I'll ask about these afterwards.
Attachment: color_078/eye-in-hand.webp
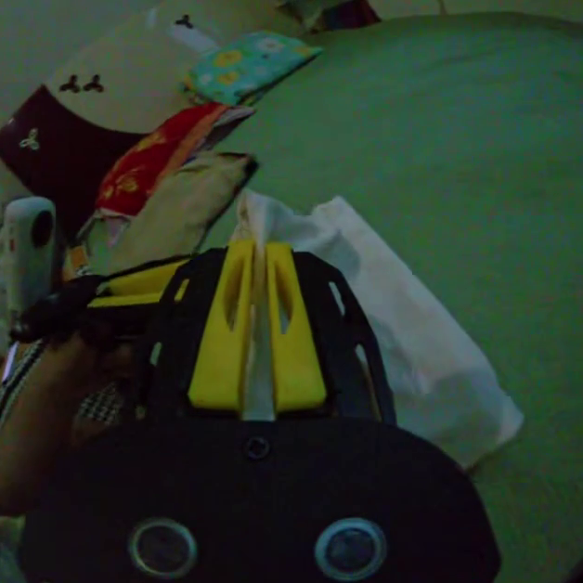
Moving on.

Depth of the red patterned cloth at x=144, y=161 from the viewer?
0.965 meters
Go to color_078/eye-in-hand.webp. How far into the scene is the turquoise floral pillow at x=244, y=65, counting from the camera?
1.090 meters
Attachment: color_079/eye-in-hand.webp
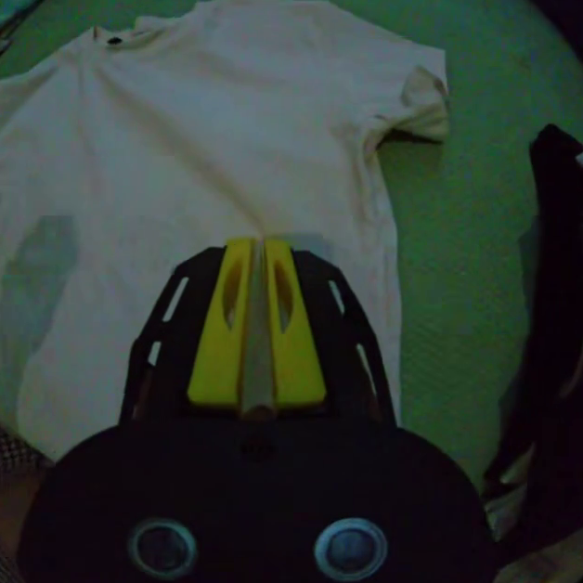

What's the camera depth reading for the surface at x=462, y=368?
0.201 meters
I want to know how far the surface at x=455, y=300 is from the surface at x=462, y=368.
0.061 meters
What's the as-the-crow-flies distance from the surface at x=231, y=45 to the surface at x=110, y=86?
0.173 meters
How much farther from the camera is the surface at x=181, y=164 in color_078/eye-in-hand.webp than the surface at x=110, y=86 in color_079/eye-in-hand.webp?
0.769 meters
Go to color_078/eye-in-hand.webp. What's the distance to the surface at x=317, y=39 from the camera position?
1.392 meters
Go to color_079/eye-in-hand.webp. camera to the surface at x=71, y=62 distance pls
0.217 meters
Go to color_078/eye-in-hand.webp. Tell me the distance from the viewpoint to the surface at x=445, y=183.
0.353 meters
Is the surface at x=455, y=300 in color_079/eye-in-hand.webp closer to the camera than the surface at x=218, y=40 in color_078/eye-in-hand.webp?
yes
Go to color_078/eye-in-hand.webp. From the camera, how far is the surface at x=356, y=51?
0.922 meters
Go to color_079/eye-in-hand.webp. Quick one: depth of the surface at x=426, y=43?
0.229 meters
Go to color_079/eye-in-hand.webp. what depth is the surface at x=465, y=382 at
0.200 meters
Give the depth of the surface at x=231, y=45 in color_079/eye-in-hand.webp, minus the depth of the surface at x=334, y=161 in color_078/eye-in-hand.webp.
-0.297 meters
